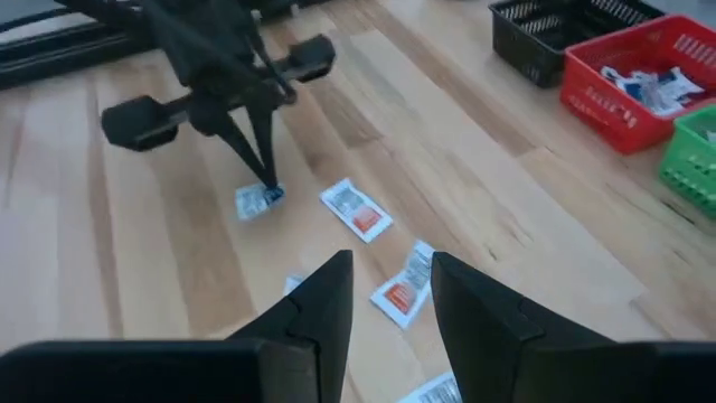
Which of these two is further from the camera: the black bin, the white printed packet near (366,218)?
black bin

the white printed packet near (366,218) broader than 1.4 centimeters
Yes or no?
Yes.

